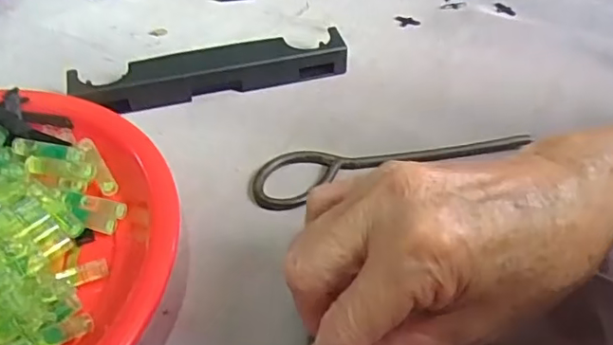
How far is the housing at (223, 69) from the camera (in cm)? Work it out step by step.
Endpoints: (67, 93), (346, 47)
Physical size ≈ 20.2 cm
Size in pixels = √((346 - 67)² + (93 - 47)²) = 283 px
Focal length ≈ 580 px
Distance = focal length · physical size / size in pixels = 580 · 20.2 / 283 = 41.4 cm
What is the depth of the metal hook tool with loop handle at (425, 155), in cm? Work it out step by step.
Endpoints: (261, 206), (528, 135)
Physical size ≈ 17.3 cm
Size in pixels = √((528 - 261)² + (206 - 135)²) = 276 px
Distance = focal length · physical size / size in pixels = 580 · 17.3 / 276 = 36.4 cm
